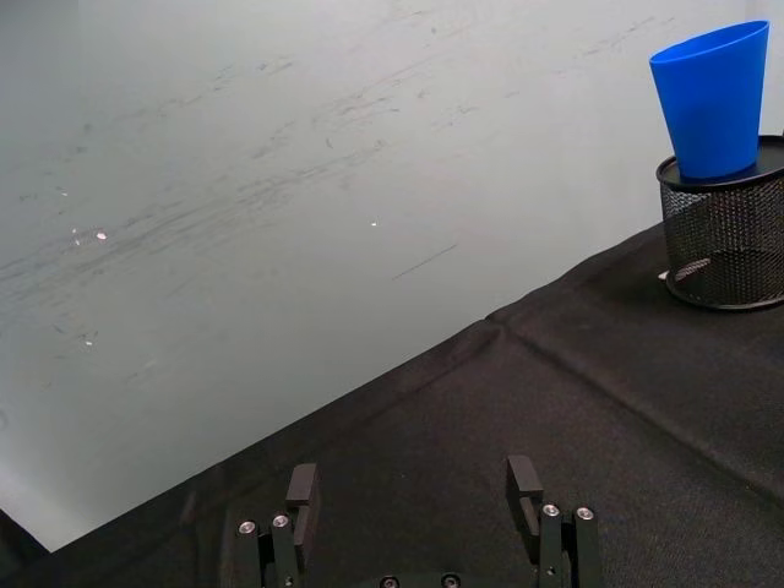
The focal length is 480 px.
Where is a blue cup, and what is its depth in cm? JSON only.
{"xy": [708, 76], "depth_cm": 28.7}
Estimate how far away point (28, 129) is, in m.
0.540
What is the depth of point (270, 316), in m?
0.699
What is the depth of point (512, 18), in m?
0.692
